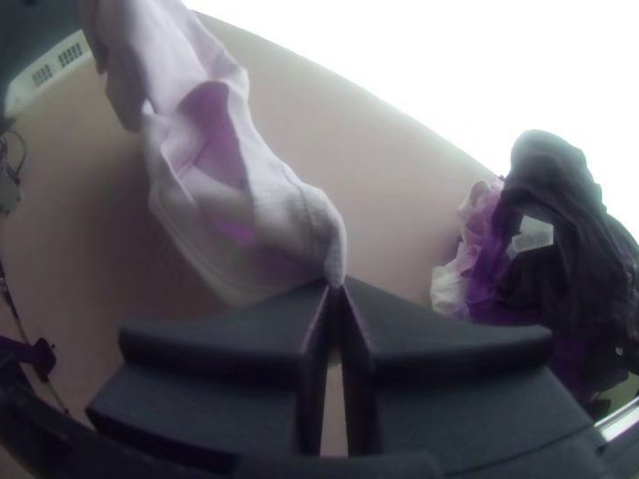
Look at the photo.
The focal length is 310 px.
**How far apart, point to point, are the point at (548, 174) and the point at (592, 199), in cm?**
Around 6.7 centimetres.

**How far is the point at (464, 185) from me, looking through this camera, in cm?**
Around 47.4 centimetres.

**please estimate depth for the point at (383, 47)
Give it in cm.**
Around 58.7 centimetres.

